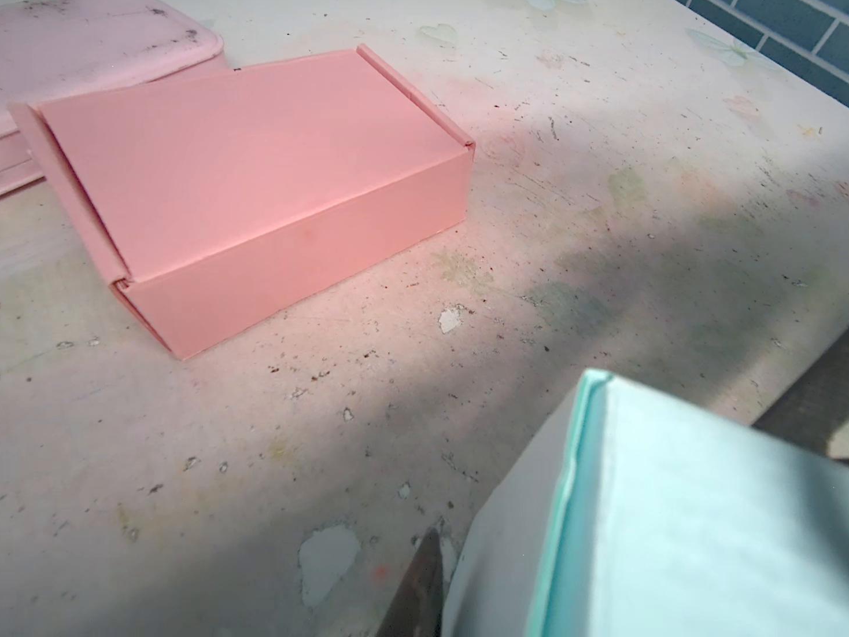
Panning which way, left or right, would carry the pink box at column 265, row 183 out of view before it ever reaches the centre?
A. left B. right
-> B.
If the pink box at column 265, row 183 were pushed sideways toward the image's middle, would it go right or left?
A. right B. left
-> A.
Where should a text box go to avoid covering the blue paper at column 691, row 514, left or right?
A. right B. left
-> B.
